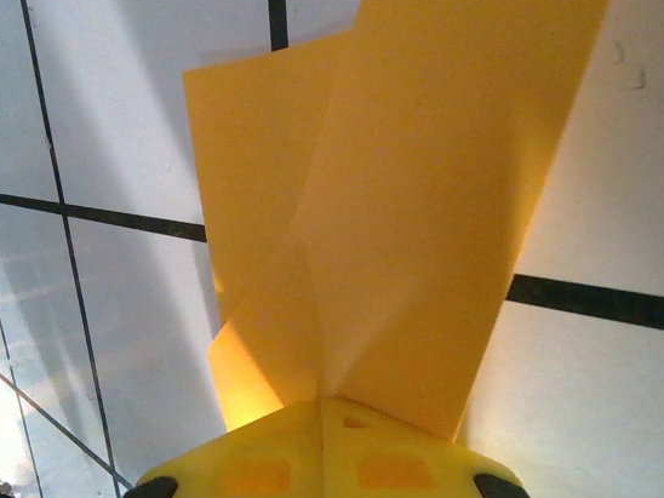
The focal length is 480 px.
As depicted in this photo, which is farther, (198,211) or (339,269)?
(198,211)

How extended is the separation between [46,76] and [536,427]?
0.149 m

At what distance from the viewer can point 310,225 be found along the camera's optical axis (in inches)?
3.19

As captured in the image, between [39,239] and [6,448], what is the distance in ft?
0.624

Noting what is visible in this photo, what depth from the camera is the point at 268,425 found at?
78mm

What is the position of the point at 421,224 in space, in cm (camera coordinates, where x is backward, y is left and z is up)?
(-6.9, -1.3, 0.3)

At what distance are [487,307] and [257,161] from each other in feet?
0.154

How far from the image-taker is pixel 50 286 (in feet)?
0.559

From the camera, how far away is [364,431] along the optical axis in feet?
0.247

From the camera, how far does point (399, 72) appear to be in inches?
2.56

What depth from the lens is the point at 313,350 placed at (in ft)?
0.283

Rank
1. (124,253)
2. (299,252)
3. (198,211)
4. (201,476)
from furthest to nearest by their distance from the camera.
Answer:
1. (124,253)
2. (198,211)
3. (299,252)
4. (201,476)

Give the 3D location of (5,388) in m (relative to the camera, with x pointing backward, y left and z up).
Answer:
(-0.247, 0.175, -0.075)

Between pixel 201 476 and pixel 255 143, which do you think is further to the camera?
pixel 255 143

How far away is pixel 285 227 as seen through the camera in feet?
0.282

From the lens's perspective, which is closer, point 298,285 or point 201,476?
point 201,476

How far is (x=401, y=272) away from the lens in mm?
72

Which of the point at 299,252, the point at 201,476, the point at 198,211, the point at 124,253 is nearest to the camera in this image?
the point at 201,476

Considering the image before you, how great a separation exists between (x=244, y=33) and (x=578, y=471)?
85 mm

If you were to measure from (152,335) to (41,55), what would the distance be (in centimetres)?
8.7

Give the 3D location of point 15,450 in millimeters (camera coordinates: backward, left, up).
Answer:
(-265, 183, -116)

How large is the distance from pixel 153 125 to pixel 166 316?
49mm

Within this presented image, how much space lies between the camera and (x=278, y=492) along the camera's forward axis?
0.060 m
